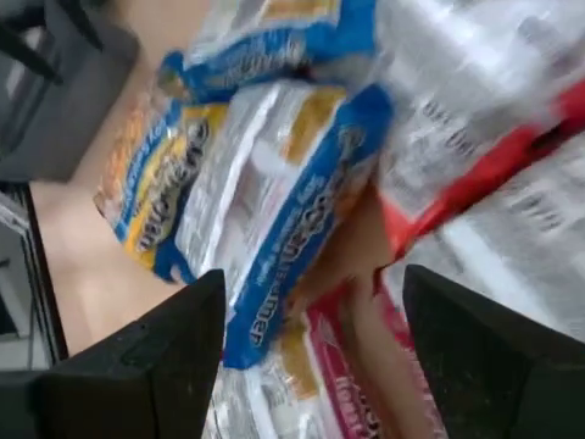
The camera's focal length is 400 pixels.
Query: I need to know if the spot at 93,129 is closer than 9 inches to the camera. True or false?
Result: false
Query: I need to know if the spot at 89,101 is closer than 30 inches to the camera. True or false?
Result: true
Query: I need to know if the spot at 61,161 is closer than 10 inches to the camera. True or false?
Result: false
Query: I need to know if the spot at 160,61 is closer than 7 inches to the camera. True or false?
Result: false
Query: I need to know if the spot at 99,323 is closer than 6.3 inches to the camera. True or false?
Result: false
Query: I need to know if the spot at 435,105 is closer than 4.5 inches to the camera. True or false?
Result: false
